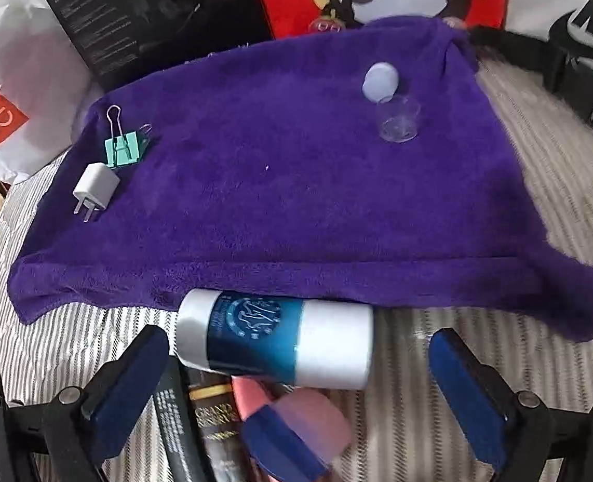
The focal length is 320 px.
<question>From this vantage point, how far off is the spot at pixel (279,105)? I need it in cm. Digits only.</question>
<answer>22.9</answer>
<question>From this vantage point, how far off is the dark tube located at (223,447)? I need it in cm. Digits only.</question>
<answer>11.8</answer>
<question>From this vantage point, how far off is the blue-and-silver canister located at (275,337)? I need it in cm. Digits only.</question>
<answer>11.1</answer>
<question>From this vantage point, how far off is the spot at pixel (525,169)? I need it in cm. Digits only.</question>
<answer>16.1</answer>
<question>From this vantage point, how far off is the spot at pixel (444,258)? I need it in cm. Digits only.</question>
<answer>14.3</answer>
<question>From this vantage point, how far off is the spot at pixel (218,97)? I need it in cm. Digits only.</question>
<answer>25.2</answer>
